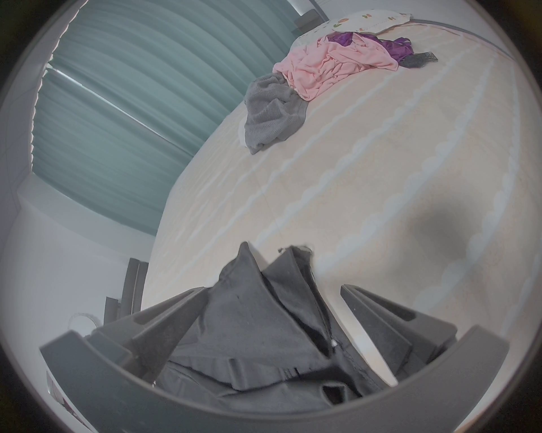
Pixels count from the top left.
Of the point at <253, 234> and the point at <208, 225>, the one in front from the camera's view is the point at <253, 234>.
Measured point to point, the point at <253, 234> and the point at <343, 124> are twenty-one centimetres apart.
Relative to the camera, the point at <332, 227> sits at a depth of fourteen centimetres.
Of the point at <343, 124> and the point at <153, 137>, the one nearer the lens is the point at <343, 124>.
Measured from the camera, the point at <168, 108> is ninety-six centimetres away.
